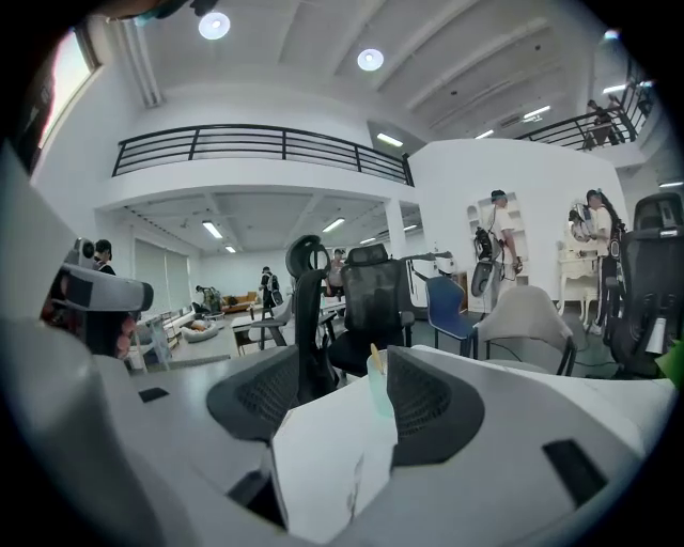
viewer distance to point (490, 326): 0.64 m.
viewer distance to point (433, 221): 3.06 m.
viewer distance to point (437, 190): 2.87 m.
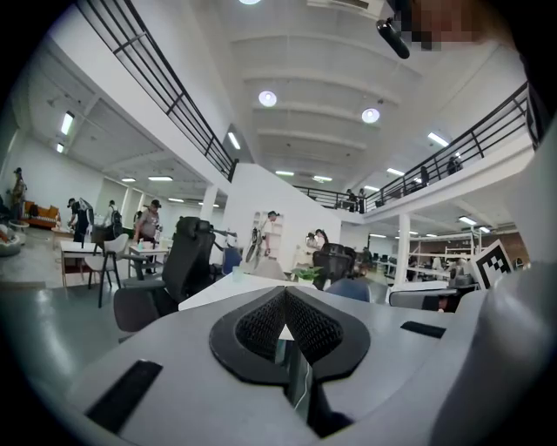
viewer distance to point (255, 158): 6.11 m.
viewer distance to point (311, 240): 3.95 m.
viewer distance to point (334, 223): 4.11 m.
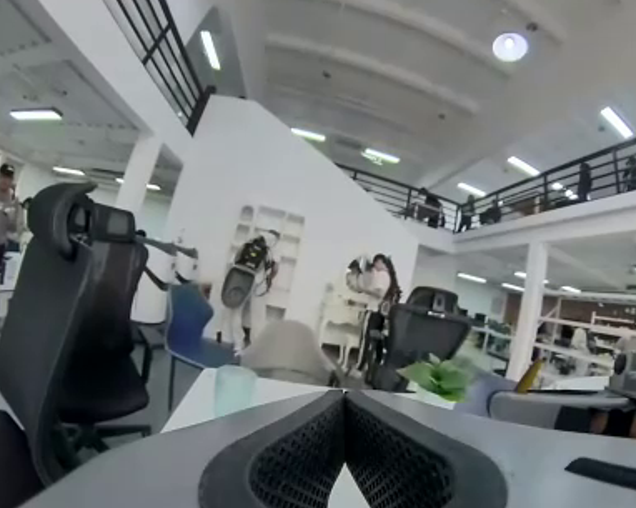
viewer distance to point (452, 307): 1.35 m.
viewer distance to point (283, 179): 3.63 m.
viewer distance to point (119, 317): 1.01 m.
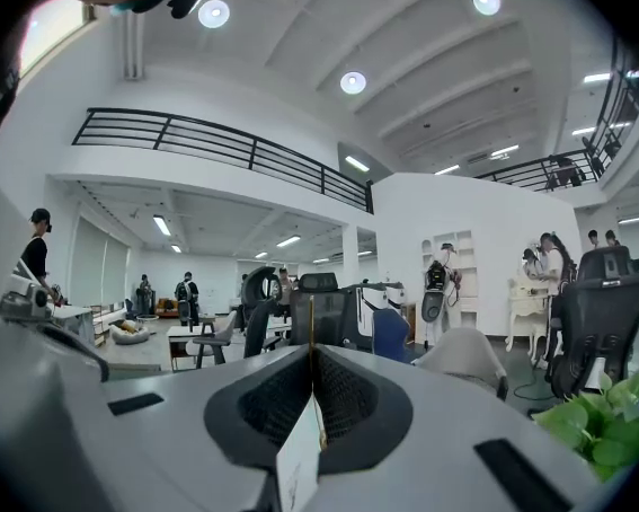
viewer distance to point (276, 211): 3.04 m.
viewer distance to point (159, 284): 4.68 m.
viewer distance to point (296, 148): 3.25 m.
